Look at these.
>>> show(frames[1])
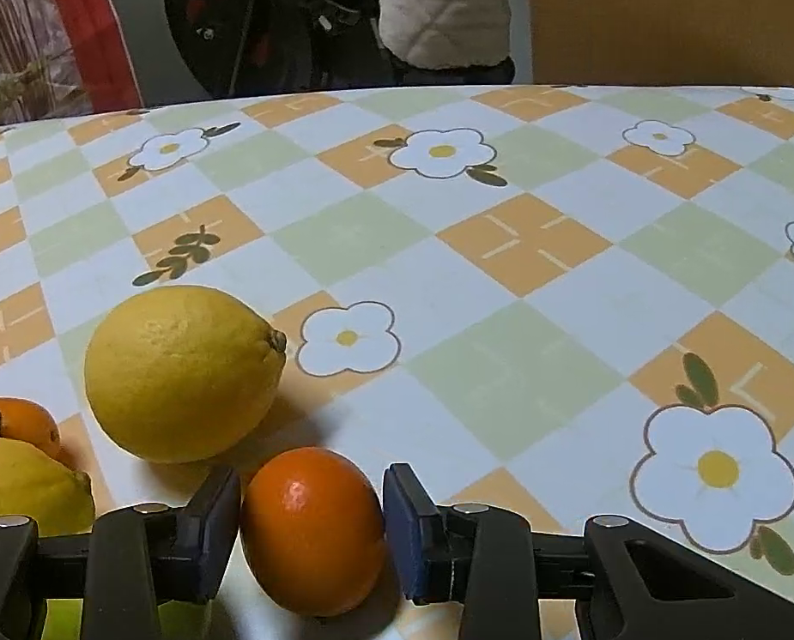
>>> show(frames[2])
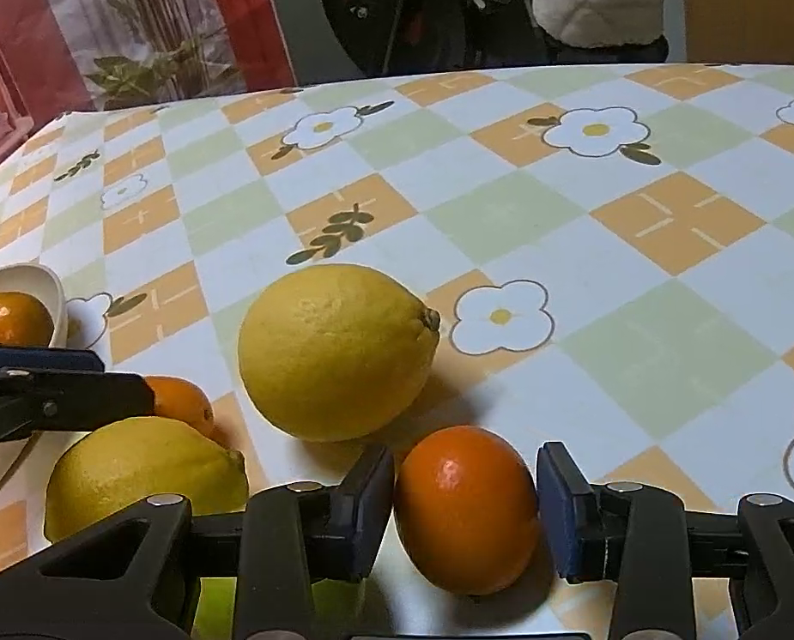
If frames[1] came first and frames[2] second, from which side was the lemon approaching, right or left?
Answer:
Left
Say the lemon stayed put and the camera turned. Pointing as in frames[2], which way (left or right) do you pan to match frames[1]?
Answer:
Right
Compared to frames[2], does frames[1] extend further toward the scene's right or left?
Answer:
Right
